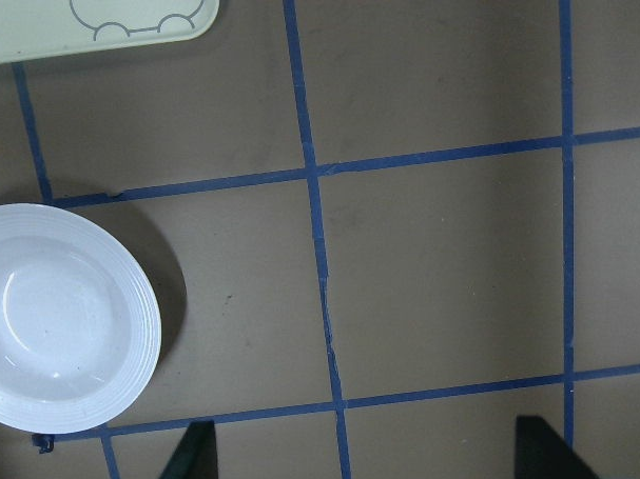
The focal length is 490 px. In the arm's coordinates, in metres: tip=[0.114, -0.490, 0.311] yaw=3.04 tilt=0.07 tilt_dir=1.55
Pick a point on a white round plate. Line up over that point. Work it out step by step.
White round plate: pixel (134, 317)
Spot straight below the gripper: (337, 260)
Offset right in the image ~ -0.189 m
Offset up in the image ~ -0.045 m
Image right, in the arm's axes = (cos(yaw), sin(yaw)) = (cos(3.04), sin(3.04)) = (-0.995, 0.101)
Image up, in the arm's axes = (-sin(yaw), cos(yaw)) = (-0.101, -0.995)
Move = offset right * image right + offset up * image up = -0.189 * (-0.995, 0.101) + (-0.045) * (-0.101, -0.995) = (0.193, 0.026) m
Target = tip + move = (0.114, -0.490) + (0.193, 0.026) = (0.307, -0.464) m
Length of the move = sqrt(0.193**2 + 0.026**2) = 0.195 m
Lined up before moving (within 0.02 m)? 0.195 >= 0.02, so no
